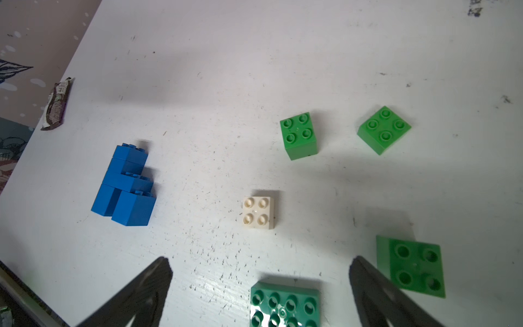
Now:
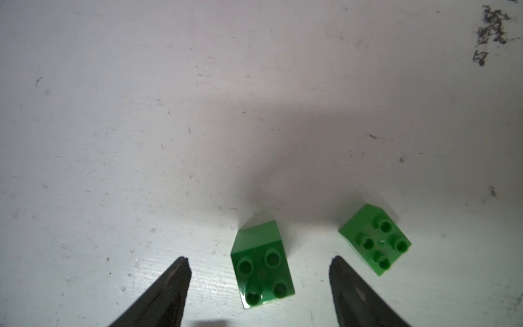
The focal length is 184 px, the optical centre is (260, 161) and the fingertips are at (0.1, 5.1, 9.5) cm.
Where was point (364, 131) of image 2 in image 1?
[376, 71]
